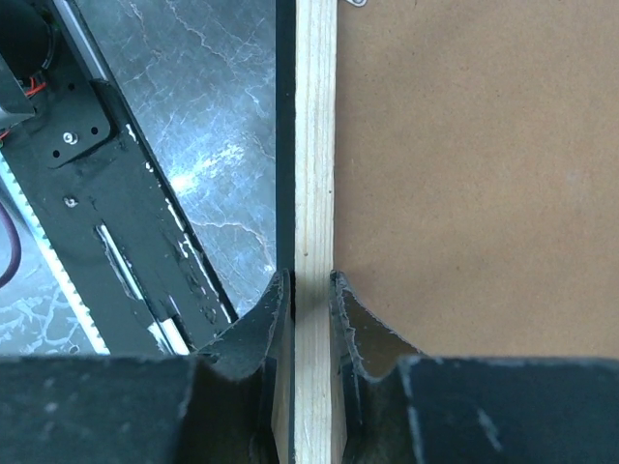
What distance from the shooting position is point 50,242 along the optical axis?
0.36 metres

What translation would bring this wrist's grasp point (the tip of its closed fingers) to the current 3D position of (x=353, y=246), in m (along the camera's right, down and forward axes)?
(0.015, -0.012, 0.002)

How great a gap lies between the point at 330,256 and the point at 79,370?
10.7 centimetres

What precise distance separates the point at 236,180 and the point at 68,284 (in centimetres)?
17.8

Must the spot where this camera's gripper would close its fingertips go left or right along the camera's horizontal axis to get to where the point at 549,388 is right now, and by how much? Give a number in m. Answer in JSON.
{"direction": "right", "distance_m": 0.018}

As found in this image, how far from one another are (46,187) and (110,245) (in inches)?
2.90

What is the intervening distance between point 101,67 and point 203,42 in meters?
0.09

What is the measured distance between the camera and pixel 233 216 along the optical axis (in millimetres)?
343

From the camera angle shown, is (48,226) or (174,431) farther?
(48,226)

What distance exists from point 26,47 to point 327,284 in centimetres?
31.9

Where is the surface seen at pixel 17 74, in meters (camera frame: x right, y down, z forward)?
(-0.221, -0.119, 0.318)

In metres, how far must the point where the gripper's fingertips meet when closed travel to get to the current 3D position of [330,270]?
0.01

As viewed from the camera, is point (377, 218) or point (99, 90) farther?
point (99, 90)

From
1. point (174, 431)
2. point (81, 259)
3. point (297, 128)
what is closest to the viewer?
point (174, 431)

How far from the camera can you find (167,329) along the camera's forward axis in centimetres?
36.1

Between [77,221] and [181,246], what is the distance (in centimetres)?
9.2

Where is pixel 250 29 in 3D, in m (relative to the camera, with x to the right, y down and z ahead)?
(-0.046, -0.158, 0.325)

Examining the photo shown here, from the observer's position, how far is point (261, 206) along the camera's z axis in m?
0.34

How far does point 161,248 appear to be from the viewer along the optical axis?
1.163 feet

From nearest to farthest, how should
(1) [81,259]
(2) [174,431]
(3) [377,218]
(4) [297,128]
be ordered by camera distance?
(2) [174,431] → (4) [297,128] → (3) [377,218] → (1) [81,259]

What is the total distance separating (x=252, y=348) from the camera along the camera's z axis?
8.0 cm

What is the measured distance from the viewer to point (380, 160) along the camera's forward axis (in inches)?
5.95

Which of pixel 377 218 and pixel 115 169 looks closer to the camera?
pixel 377 218

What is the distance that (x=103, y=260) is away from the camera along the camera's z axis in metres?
0.36

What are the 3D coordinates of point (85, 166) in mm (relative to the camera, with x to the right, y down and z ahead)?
(-188, -55, 352)

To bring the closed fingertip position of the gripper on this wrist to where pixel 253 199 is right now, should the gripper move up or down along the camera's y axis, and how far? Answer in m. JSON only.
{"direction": "up", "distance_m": 0.043}

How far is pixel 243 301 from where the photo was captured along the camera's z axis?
1.149 ft
